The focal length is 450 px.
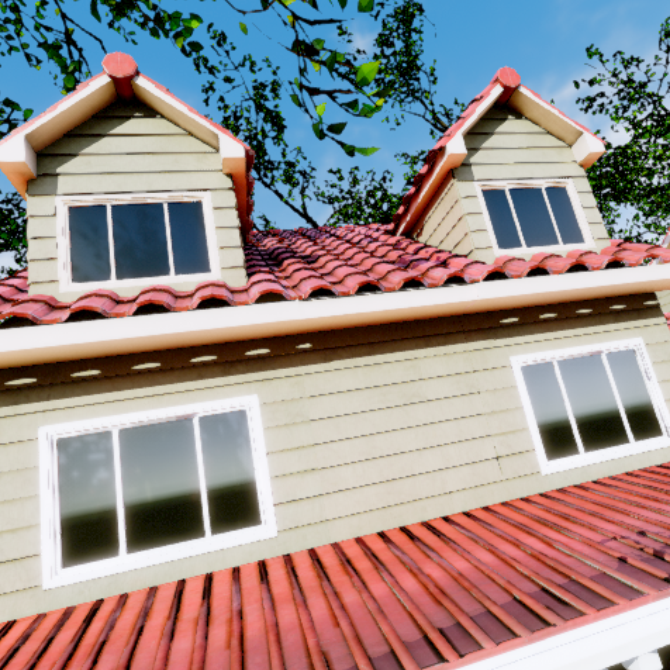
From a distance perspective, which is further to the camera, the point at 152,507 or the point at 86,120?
the point at 86,120

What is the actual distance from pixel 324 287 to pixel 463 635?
124 inches

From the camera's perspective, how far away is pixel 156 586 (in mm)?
3969

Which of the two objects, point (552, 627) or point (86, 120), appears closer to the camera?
point (552, 627)

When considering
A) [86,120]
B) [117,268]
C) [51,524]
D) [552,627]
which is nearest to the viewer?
[552,627]

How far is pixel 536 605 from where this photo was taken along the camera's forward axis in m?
2.80

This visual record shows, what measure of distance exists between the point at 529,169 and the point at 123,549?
670 cm

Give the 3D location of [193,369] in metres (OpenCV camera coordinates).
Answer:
(-1.45, 0.36, 4.65)

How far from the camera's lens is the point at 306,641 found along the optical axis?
2.84 metres

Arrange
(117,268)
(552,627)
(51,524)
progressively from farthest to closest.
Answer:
(117,268), (51,524), (552,627)

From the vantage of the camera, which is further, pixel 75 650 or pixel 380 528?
pixel 380 528

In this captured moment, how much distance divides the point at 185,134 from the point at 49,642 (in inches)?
201

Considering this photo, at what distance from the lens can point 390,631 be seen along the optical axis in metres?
2.77

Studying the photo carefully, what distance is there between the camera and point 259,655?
277 centimetres

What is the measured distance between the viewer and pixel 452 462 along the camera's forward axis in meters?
4.84

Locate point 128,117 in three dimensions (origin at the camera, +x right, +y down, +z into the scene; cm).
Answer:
(-239, -252, 539)

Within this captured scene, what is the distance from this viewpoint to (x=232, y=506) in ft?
14.3

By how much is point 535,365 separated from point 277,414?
10.5 feet

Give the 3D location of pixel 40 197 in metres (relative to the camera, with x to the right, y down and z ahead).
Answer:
(-3.11, -1.44, 4.90)

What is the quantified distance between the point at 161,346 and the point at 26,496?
1.73 metres

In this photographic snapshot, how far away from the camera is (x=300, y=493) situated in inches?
175

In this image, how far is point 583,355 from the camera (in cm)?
561

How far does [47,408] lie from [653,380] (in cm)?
692
